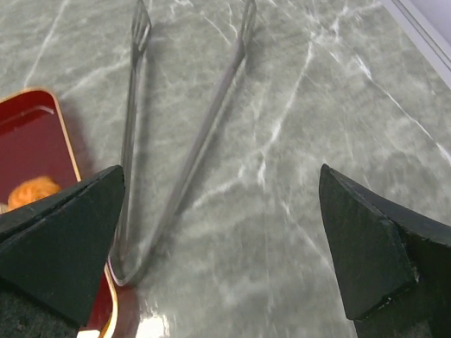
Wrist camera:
Q: From the fingertips, how far forward (along the gripper axis) is the red tray seen at (10, 142)? Roughly is fine.
A: ~4 inches.
Q: For alignment with the red tray seen at (10, 142), what lateral step should the arm take? Roughly is fine.
A: 8 inches to the left.
